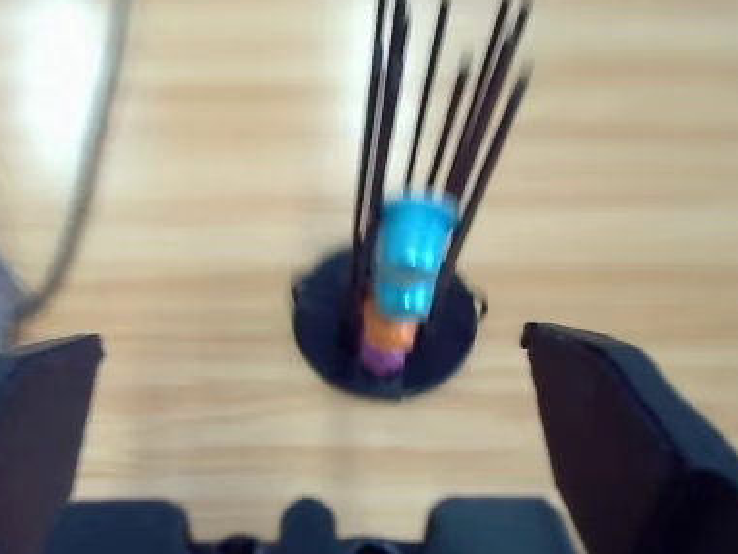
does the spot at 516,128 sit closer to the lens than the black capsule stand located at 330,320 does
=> no
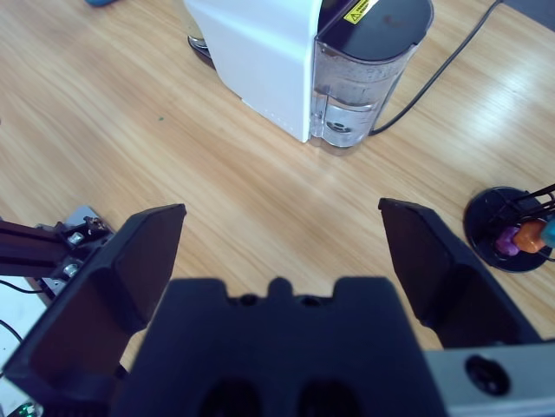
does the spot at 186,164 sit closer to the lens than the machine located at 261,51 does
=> no
